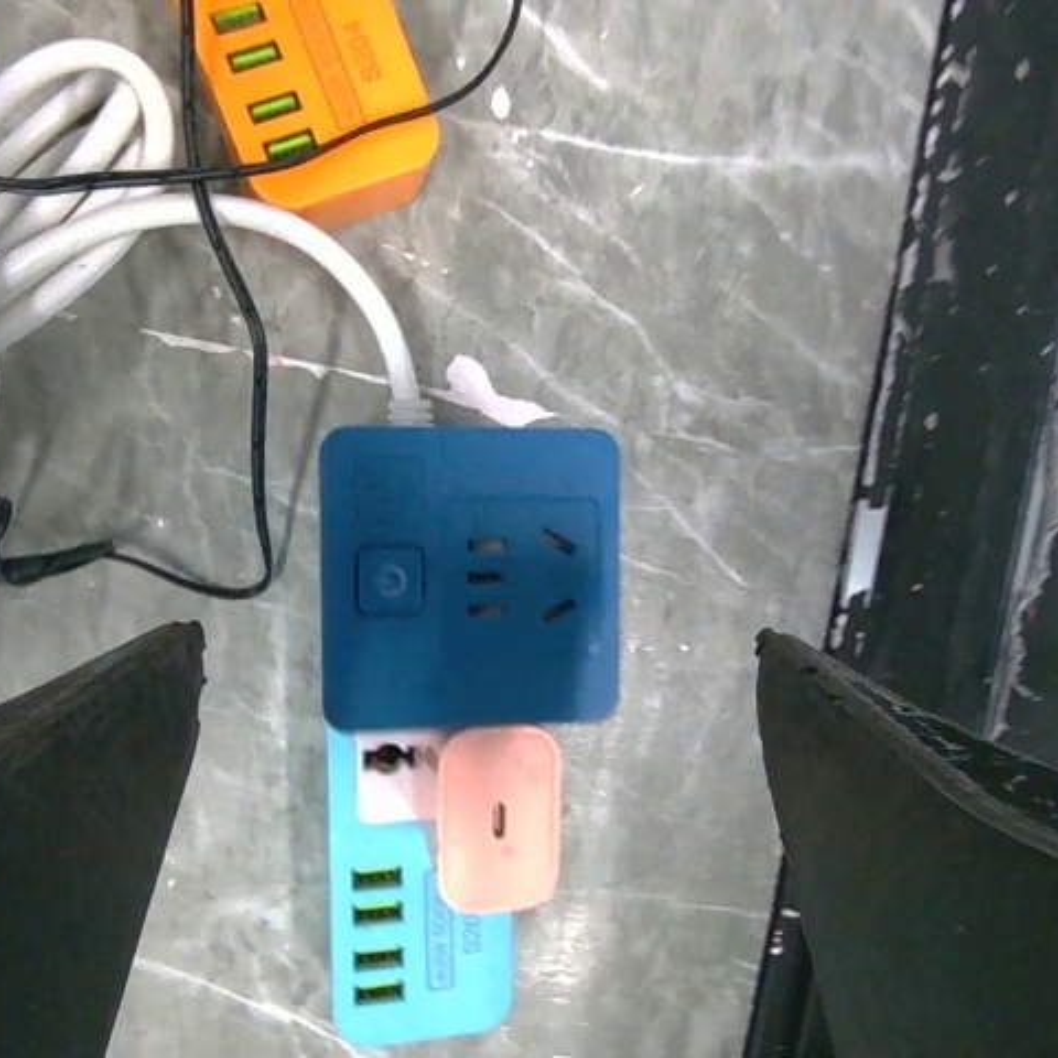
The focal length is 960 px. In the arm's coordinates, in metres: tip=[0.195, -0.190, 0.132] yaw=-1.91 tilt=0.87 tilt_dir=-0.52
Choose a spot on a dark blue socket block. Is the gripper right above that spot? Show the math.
Dark blue socket block: pixel (470, 578)
Spot straight below the gripper: (447, 618)
Error right in the picture ≈ 0.005 m
Error up in the picture ≈ 0.008 m
Picture right, in the arm's axes = (cos(yaw), sin(yaw)) = (cos(-1.91), sin(-1.91)) = (-0.333, -0.943)
Picture up, in the arm's axes = (-sin(yaw), cos(yaw)) = (0.943, -0.333)
Move = error right · picture right + error up · picture up = 0.005 · (-0.333, -0.943) + 0.008 · (0.943, -0.333) = (0.006, -0.007) m
Goal = tip + move = (0.195, -0.190) + (0.006, -0.007) = (0.201, -0.197) m
Length of the move = √(0.006² + (-0.007)²) = 0.009 m
Lined up (within 0.02 m)? 0.009 < 0.02, so yes
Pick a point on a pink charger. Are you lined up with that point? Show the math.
Pink charger: pixel (499, 818)
Spot straight below the gripper: (447, 618)
Error right in the picture ≈ 0.015 m
Error up in the picture ≈ -0.047 m
Picture right, in the arm's axes = (cos(yaw), sin(yaw)) = (cos(-1.91), sin(-1.91)) = (-0.333, -0.943)
Picture up, in the arm's axes = (-sin(yaw), cos(yaw)) = (0.943, -0.333)
Move = error right · picture right + error up · picture up = 0.015 · (-0.333, -0.943) + (-0.047) · (0.943, -0.333) = (-0.049, 0.002) m
Goal = tip + move = (0.195, -0.190) + (-0.049, 0.002) = (0.146, -0.188) m
Length of the move = √((-0.049)² + 0.002²) = 0.049 m
Lined up (within 0.02 m)? 0.049 ≥ 0.02, so no
